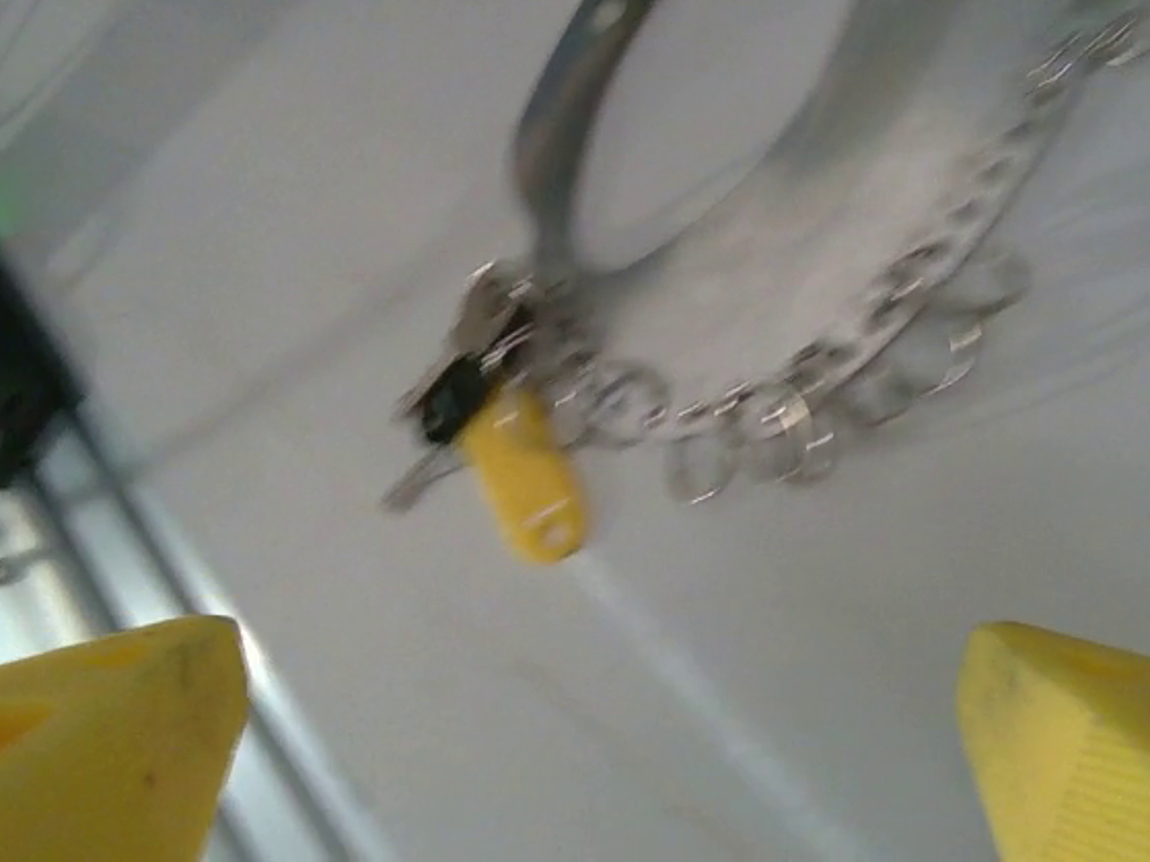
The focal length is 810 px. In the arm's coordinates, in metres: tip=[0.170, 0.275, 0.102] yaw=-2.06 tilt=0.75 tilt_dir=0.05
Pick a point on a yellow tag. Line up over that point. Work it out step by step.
Yellow tag: at (523, 470)
Spot straight below the gripper: (780, 584)
Error right in the image ≈ -0.063 m
Error up in the image ≈ 0.025 m
Image right, in the arm's axes = (cos(yaw), sin(yaw)) = (cos(-2.06), sin(-2.06)) = (-0.470, -0.883)
Image up, in the arm's axes = (-sin(yaw), cos(yaw)) = (0.883, -0.470)
Move = error right × image right + error up × image up = -0.063 × (-0.470, -0.883) + 0.025 × (0.883, -0.470) = (0.052, 0.044) m
New position = tip + move = (0.170, 0.275) + (0.052, 0.044) = (0.222, 0.319) m
Length of the move = √(0.052² + 0.044²) = 0.068 m
Lined up before the move (within 0.02 m)? 0.068 ≥ 0.02, so no
